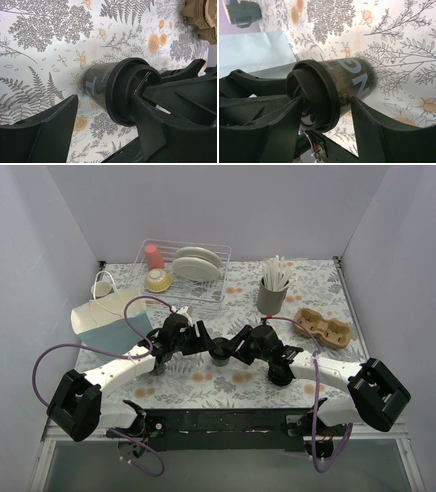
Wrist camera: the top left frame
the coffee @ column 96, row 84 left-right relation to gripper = Left.
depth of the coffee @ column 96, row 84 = 180 mm.
